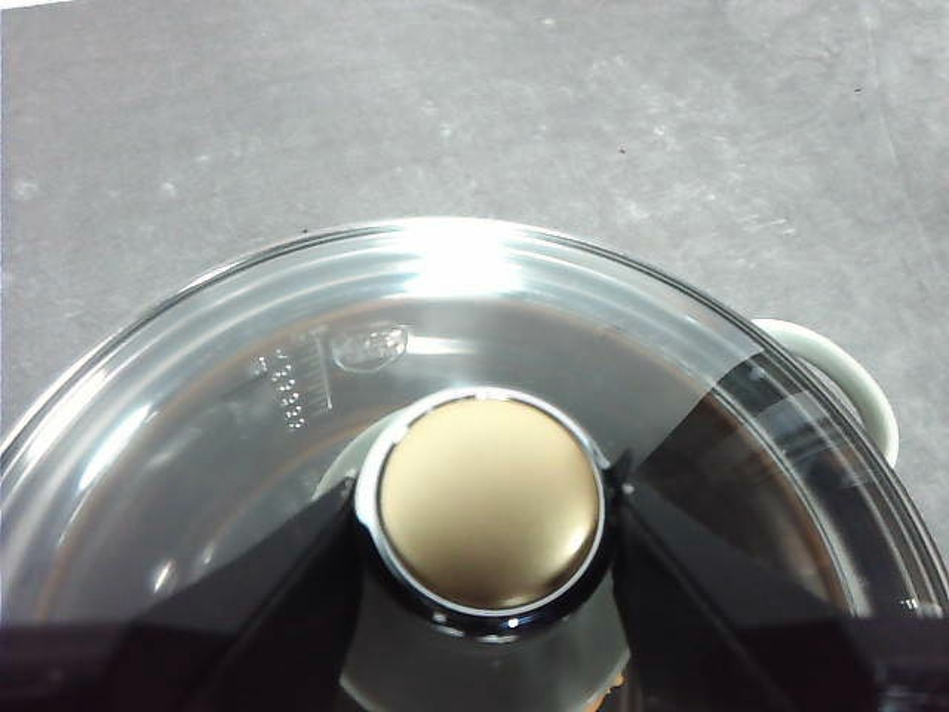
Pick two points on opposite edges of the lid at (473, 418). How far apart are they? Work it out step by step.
Actual size ≈ 23.0 cm
Endpoints: (19, 425), (846, 414)
Apparent size = √((846 - 19)² + (425 - 414)²) = 827 px
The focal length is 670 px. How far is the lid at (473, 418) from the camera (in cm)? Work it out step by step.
Distance from the camera = focal length · actual size / apparent size = 670 · 23.0 / 827 = 18.6 cm
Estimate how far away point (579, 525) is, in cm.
10.9
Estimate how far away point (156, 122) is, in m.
0.440
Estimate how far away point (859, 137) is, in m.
0.505
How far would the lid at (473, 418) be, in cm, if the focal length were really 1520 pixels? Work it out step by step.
Distance from the camera = focal length · actual size / apparent size = 1520 · 23.0 / 827 = 42.3 cm
